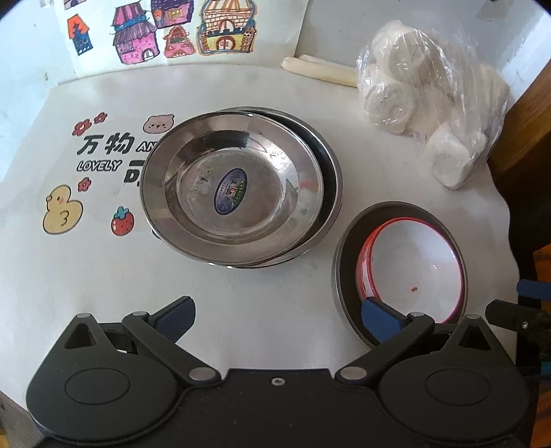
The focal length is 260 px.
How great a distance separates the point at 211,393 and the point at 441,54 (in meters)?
0.320

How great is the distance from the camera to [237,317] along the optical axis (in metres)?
0.204

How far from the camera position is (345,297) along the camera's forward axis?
0.164m

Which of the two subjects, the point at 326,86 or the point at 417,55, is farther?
the point at 326,86

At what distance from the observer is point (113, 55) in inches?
10.70

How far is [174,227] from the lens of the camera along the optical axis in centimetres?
19.1

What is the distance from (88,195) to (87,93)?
217mm

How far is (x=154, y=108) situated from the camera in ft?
0.909

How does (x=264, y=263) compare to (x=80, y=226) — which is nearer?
(x=264, y=263)

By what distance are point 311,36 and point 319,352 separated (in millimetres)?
389

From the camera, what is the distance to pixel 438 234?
0.182m

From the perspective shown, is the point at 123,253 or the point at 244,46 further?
the point at 244,46

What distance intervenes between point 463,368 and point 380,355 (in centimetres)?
2.6

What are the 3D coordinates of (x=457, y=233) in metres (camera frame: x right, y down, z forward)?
(0.219, -0.005, 0.259)

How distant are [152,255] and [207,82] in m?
0.247

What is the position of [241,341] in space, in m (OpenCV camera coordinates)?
(-0.030, 0.085, 0.197)

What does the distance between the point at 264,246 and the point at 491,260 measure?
297mm

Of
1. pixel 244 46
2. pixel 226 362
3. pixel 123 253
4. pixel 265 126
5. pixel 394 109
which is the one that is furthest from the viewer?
pixel 244 46

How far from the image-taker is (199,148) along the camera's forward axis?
236 millimetres

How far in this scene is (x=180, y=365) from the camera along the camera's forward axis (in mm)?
61

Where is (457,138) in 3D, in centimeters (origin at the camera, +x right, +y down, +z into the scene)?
(20.1, -11.1, 22.0)

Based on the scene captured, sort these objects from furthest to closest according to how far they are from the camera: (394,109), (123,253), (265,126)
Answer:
(394,109) → (265,126) → (123,253)

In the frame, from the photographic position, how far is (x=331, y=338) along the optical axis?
205 millimetres
